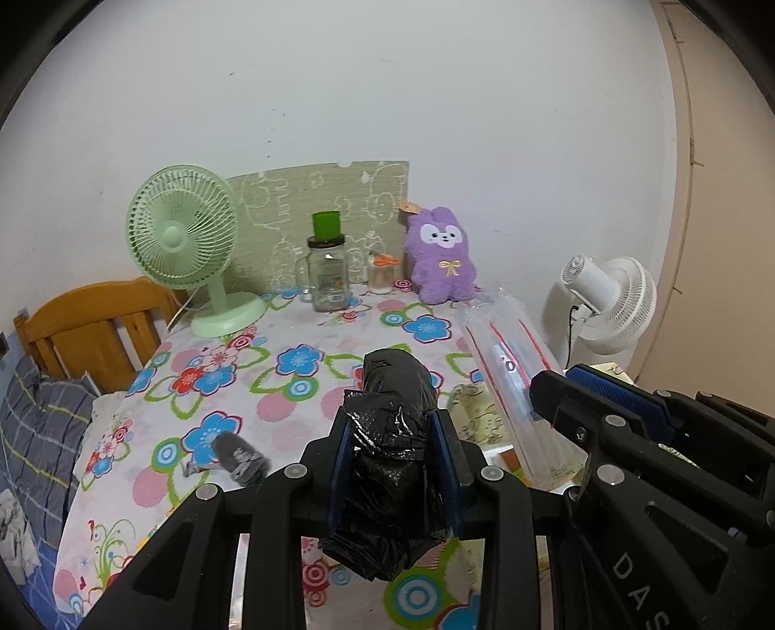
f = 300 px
Report x, y, z in meters for the purple plush bunny, relative to the camera, with axes x right, y up, z forward.
(0.100, 0.160, 0.567)
Tell me the x, y and z of the green desk fan as seen from the camera, in meters, with x right, y up, z forward.
(-0.313, 0.147, 0.364)
Give the position of the small jar in the camera frame (x right, y up, z forward), in meters.
(-0.021, 0.133, 0.609)
